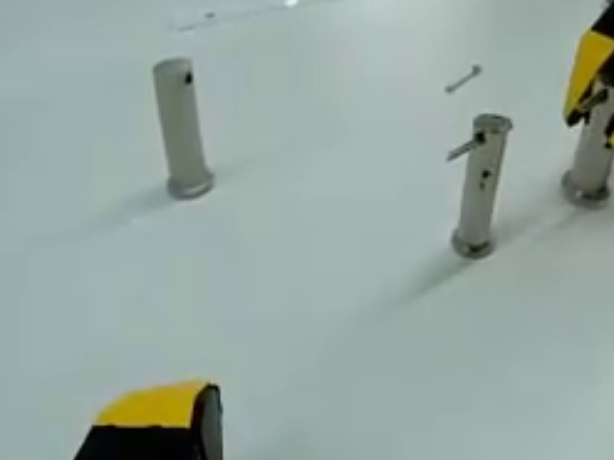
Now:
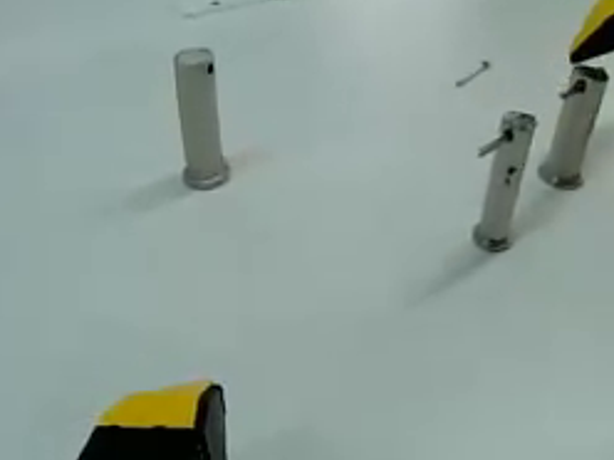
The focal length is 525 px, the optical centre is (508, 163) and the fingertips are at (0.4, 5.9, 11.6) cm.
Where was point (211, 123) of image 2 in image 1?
[193, 133]
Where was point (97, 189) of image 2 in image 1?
[86, 200]
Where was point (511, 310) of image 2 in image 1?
[498, 315]
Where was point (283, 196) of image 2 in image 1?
[269, 204]
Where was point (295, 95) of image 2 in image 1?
[284, 104]
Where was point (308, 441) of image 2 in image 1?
[300, 446]
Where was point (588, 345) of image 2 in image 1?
[572, 352]
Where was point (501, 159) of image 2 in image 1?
[474, 162]
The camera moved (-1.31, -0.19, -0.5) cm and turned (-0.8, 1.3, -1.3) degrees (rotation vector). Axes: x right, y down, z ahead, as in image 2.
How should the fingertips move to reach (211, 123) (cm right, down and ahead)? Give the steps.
In image 1: (193, 133)
Lens distortion: too large to triangulate
Depth ≈ 21.2 cm
Right of the camera ≈ -13.6 cm
Down from the camera ≈ -1.9 cm
From the fingertips = (right, down, depth) - fingertips = (-13.6, -1.9, 21.2) - (0.4, 5.9, 11.6) = (-14.0, -7.8, 9.6) cm
Between the fingers? no
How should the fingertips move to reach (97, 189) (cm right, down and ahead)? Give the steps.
In image 1: (86, 200)
Lens distortion: too large to triangulate
Depth ≈ 20.0 cm
Right of the camera ≈ -20.3 cm
Down from the camera ≈ 1.3 cm
From the fingertips = (right, down, depth) - fingertips = (-20.3, 1.3, 20.0) - (0.4, 5.9, 11.6) = (-20.7, -4.6, 8.4) cm
Between the fingers? no
